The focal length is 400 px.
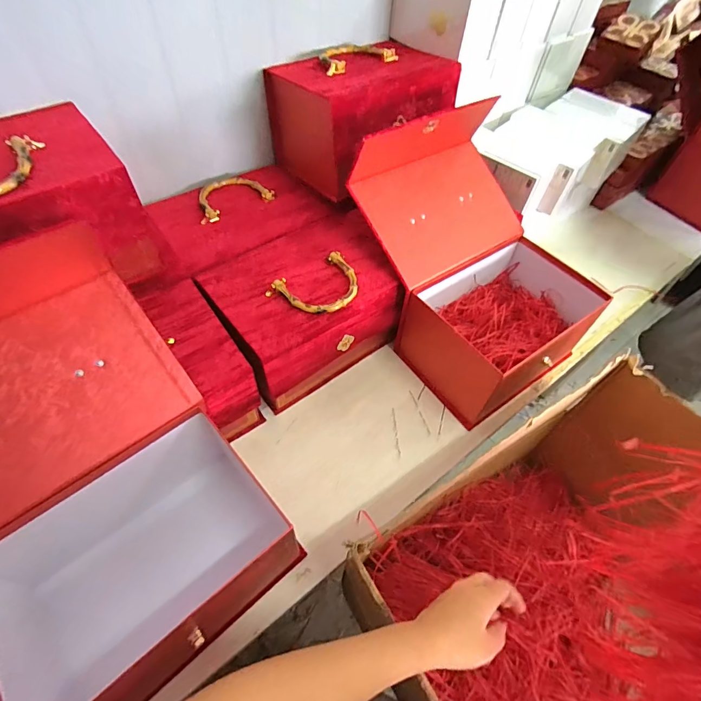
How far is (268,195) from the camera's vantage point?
79.0 cm

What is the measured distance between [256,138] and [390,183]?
0.316m

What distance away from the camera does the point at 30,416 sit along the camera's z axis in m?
0.457

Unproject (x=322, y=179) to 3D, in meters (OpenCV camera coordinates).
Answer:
(-0.053, -0.321, 0.756)

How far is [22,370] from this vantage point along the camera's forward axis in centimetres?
46.3

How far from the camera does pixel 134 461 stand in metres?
0.567

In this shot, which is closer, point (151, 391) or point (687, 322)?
point (151, 391)

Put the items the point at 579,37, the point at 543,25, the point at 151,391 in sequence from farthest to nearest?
the point at 579,37 > the point at 543,25 > the point at 151,391

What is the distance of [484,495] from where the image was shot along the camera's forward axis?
786 mm

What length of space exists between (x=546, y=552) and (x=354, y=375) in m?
0.453

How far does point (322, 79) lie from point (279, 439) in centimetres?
62.5

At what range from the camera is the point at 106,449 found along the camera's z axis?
1.567 feet

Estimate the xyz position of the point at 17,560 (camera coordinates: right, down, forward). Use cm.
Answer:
(-40.6, 25.6, 49.0)

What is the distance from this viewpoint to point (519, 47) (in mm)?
825

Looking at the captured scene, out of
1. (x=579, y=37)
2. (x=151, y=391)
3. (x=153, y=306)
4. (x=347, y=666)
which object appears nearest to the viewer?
(x=347, y=666)

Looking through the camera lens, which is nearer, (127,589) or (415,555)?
(127,589)

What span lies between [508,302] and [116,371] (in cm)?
68.3

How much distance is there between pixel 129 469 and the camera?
56.5cm

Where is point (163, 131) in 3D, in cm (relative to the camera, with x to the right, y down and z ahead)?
(-32.3, -37.7, 69.4)

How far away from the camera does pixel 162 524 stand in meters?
0.581

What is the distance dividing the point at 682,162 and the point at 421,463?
3.603 ft

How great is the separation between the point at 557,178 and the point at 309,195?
0.515 m

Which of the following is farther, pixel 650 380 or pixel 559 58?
pixel 559 58
